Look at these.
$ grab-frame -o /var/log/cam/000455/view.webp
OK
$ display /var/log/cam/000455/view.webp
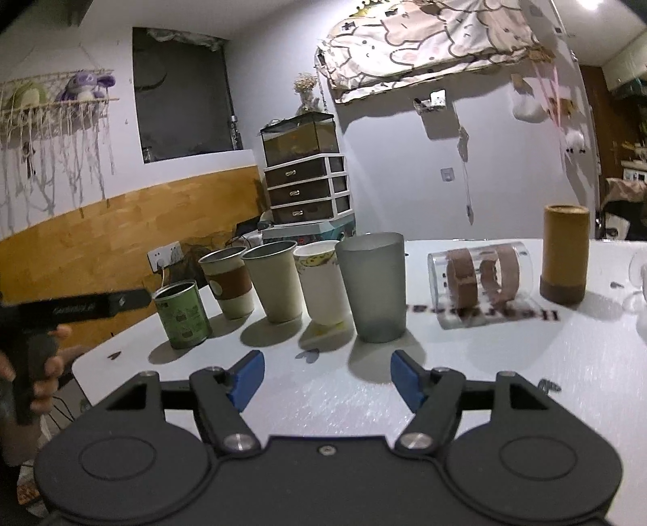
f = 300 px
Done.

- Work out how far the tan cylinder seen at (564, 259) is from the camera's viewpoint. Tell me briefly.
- Close to 29.4 centimetres.
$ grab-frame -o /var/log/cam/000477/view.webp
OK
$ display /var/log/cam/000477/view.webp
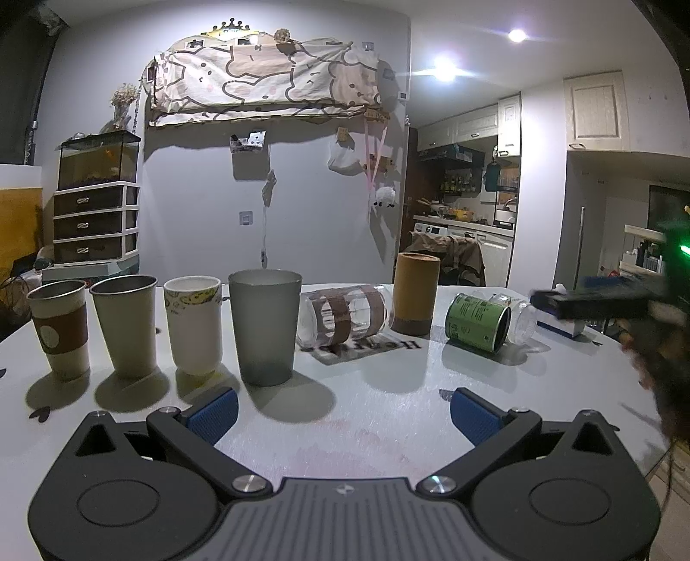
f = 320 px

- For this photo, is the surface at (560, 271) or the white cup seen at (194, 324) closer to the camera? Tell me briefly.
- That's the white cup seen at (194, 324).
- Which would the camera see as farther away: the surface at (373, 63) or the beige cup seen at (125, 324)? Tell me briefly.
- That's the surface at (373, 63).
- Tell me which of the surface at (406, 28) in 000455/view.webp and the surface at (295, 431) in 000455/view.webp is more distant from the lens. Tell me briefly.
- The surface at (406, 28) in 000455/view.webp is deeper.
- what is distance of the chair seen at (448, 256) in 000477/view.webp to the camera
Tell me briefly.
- Somewhere near 144.9 centimetres.
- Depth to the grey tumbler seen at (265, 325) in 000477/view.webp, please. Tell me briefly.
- 30.7 centimetres.
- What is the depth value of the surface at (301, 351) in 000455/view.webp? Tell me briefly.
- Approximately 34.8 centimetres.
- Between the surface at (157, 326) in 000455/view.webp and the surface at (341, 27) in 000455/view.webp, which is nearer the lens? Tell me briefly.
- The surface at (157, 326) in 000455/view.webp is in front.
